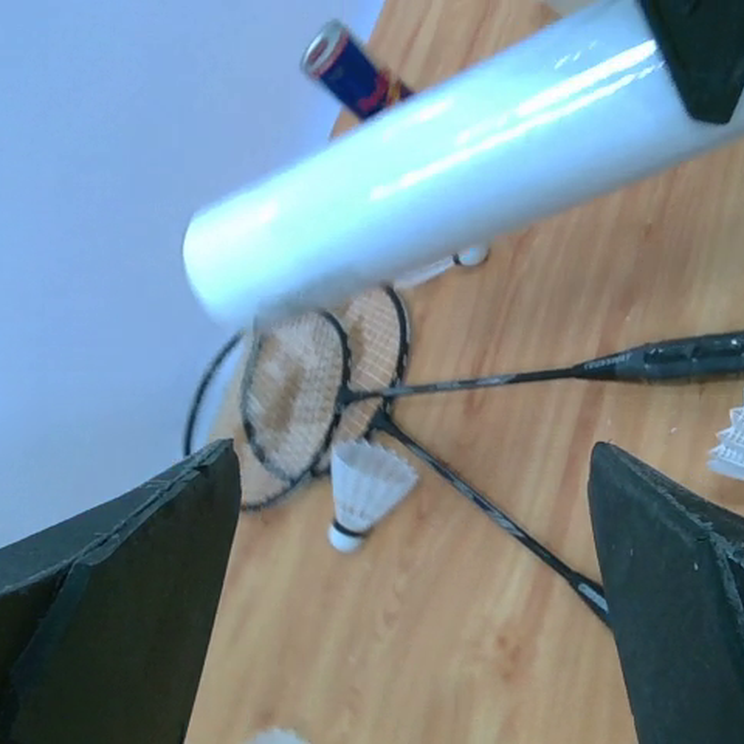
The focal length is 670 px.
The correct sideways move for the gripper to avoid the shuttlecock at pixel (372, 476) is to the right.
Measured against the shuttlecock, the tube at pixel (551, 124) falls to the right in the image.
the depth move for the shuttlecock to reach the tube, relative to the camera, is closer
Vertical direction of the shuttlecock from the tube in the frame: down
